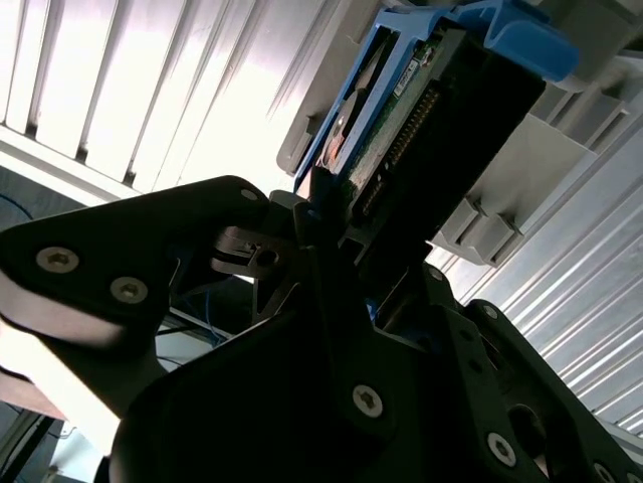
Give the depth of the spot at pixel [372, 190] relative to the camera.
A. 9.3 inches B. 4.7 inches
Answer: B
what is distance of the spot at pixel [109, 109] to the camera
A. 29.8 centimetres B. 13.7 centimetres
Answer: A
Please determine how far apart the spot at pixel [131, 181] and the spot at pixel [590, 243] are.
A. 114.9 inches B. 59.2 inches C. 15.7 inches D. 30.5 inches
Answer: C
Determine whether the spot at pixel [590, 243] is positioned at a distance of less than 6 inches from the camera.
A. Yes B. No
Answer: B
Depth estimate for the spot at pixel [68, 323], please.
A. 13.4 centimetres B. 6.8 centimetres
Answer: B
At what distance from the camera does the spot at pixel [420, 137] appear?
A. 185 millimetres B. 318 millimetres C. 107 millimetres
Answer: C
